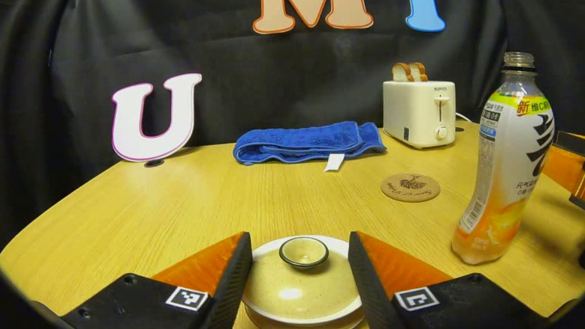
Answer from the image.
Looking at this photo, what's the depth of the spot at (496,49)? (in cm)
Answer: Estimated at 59.1 cm.
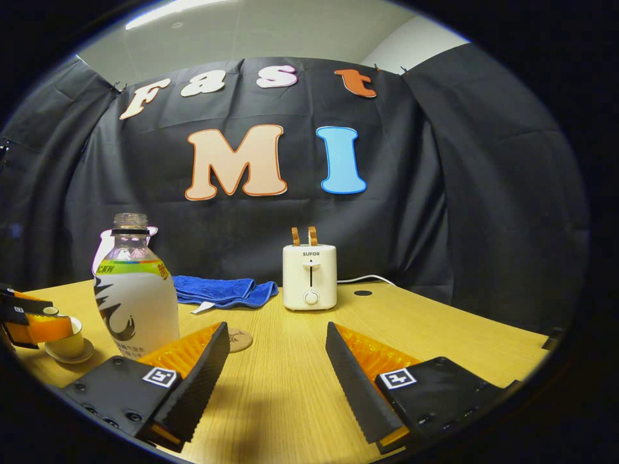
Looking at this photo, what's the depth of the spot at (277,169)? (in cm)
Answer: Estimated at 71.2 cm.
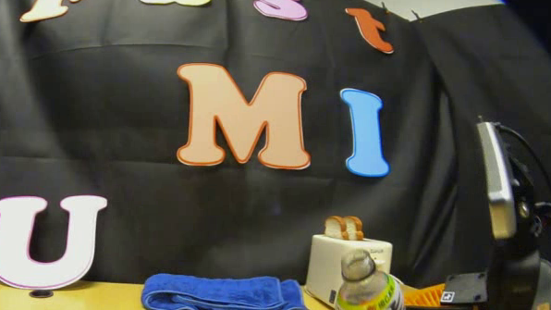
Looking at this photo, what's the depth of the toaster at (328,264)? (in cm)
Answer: Estimated at 67.0 cm.
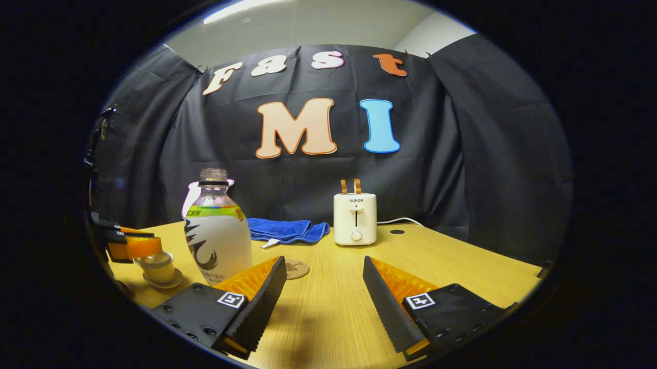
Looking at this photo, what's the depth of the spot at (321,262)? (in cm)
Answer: Estimated at 36.9 cm.
